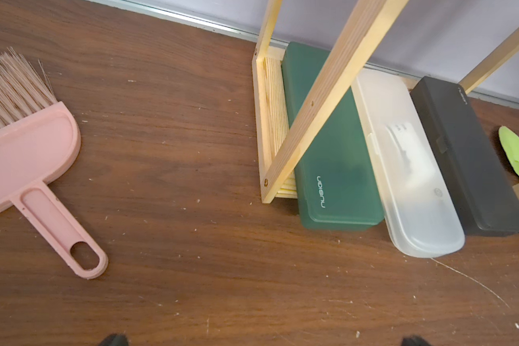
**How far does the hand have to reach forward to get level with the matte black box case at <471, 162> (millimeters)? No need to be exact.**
219 millimetres

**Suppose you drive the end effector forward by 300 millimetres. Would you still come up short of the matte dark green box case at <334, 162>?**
No

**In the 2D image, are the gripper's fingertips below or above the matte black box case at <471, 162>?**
Below

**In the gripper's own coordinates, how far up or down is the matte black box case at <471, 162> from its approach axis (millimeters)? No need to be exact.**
Down by 26 millimetres

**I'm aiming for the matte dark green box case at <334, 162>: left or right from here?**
Right

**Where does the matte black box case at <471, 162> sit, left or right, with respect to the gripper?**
Right

